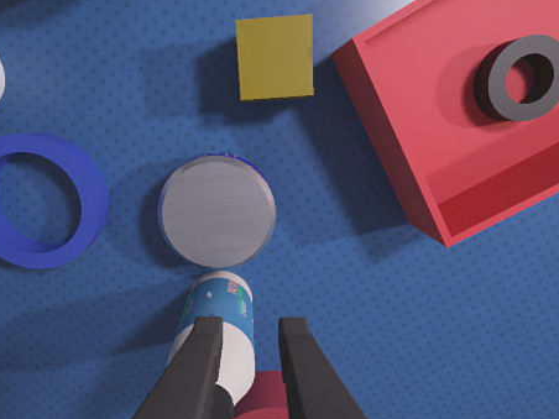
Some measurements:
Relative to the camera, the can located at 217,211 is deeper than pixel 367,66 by 3.8 cm.
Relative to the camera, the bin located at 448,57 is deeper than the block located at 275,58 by 5.1 cm.
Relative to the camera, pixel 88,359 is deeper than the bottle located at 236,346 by 10.4 cm.
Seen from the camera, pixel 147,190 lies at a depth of 30.6 cm.
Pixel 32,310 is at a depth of 32.0 cm.
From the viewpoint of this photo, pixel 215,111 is 29.8 cm away.
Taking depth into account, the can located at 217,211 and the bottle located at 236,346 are 9.6 cm apart.
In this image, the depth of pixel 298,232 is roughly 32.4 cm.
